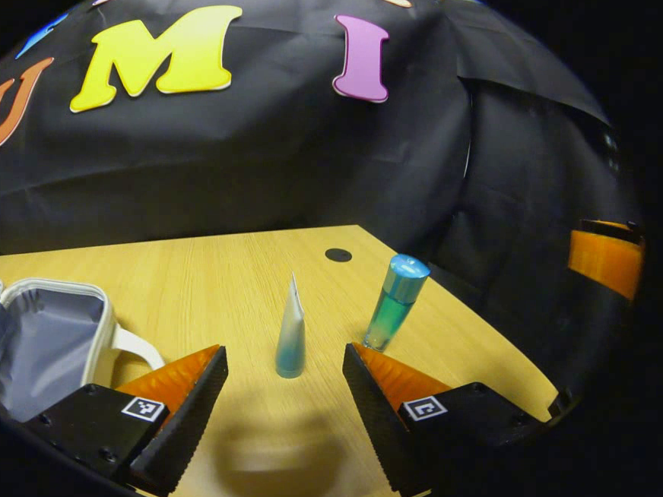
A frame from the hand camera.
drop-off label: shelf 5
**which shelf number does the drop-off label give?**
shelf 5

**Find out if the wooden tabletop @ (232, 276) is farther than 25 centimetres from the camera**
yes

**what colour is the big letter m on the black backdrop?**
yellow

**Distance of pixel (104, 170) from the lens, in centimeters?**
about 26.9 centimetres

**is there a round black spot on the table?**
yes, near the back edge

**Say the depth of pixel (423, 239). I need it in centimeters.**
about 73.4 centimetres

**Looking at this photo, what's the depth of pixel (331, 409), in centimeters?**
about 18.1 centimetres

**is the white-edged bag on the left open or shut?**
it's open, and you can see the grey lining inside.

